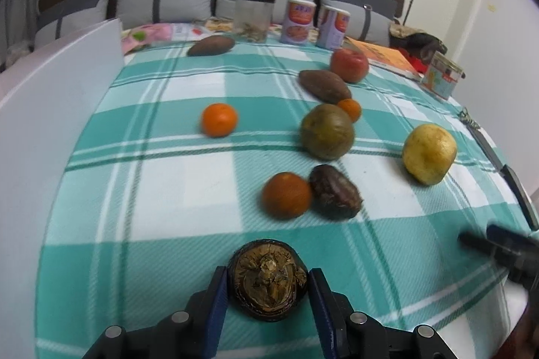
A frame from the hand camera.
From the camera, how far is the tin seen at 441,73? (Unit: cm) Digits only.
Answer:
37.3
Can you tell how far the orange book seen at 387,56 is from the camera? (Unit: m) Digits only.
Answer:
0.473
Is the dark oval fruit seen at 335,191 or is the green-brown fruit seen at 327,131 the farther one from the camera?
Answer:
green-brown fruit
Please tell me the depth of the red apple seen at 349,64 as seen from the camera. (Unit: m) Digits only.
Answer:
0.297
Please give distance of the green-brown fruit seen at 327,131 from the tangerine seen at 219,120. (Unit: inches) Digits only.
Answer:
3.5
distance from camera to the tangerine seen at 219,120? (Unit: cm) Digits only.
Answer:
18.2
